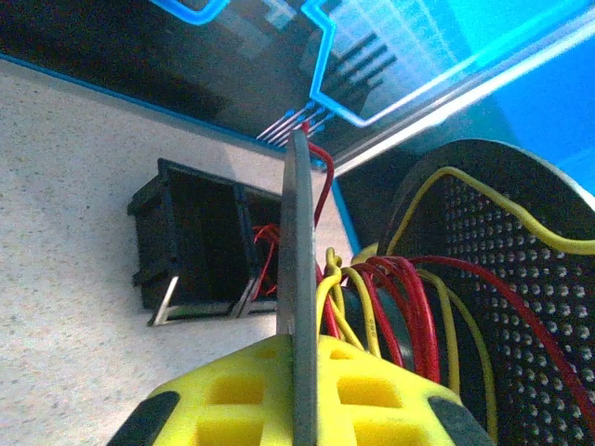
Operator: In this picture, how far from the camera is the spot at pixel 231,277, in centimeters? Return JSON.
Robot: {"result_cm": 46.8}
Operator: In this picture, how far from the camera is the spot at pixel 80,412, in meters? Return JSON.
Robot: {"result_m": 0.324}
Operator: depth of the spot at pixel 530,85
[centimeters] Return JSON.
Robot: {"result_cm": 72.3}
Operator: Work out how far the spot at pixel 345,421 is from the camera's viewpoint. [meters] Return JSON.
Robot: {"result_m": 0.057}
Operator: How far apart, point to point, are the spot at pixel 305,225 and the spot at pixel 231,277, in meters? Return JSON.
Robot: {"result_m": 0.410}
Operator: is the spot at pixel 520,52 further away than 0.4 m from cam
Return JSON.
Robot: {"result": true}
